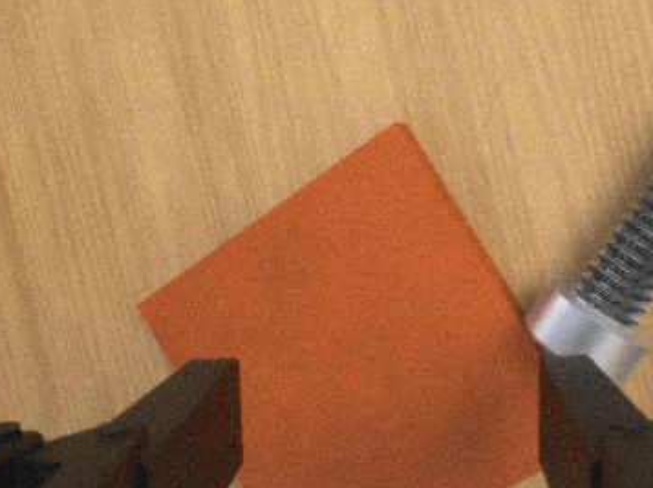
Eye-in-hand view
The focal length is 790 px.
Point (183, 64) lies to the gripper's left.
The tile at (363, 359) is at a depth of 187 mm.
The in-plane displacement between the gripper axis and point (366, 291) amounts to 7 mm to the left and 15 mm up.
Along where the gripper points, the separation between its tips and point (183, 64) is 63 mm.
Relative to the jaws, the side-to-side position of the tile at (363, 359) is 8 mm to the left.
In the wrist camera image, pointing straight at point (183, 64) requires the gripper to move up.
